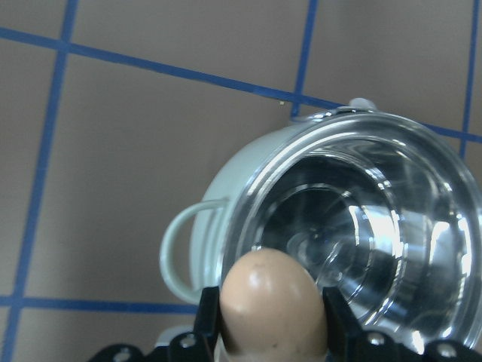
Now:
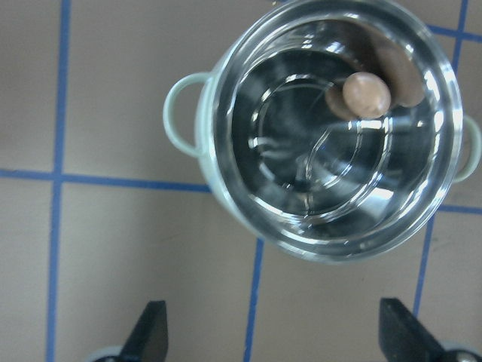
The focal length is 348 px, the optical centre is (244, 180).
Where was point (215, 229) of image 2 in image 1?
hidden
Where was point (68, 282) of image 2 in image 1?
out of view
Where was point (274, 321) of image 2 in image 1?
out of view
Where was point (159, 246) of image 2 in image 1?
hidden
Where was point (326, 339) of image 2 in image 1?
out of view
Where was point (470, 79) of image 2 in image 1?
out of view
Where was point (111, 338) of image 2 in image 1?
out of view
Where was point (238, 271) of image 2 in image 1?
out of view
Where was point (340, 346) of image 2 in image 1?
out of view
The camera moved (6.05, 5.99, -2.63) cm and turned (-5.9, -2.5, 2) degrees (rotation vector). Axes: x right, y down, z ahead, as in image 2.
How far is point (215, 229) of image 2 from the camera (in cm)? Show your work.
In image 1: hidden, so can't triangulate
Depth by eye ≈ 42.1 cm
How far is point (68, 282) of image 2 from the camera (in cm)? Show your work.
In image 1: out of view, so can't triangulate
Depth by eye ≈ 39.3 cm
